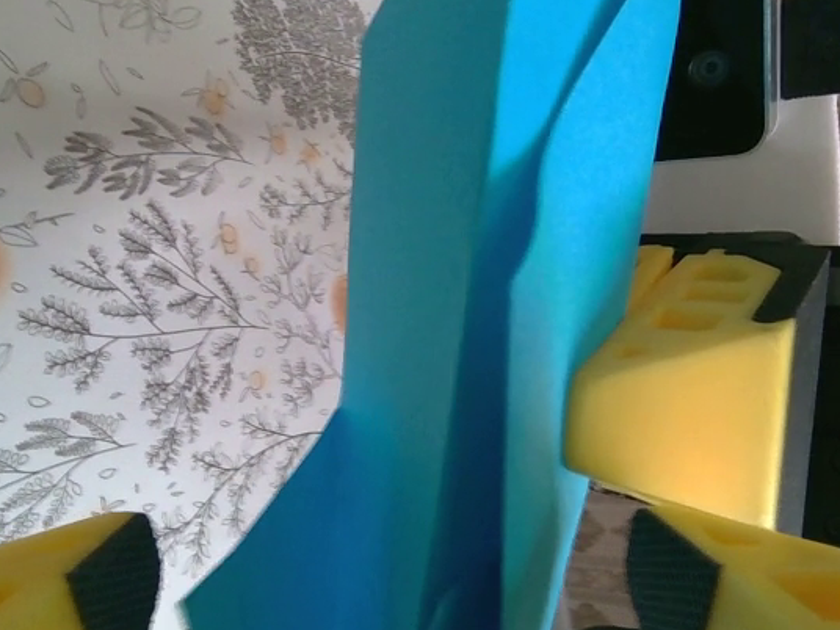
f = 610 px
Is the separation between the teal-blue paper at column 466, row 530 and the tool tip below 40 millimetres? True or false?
True
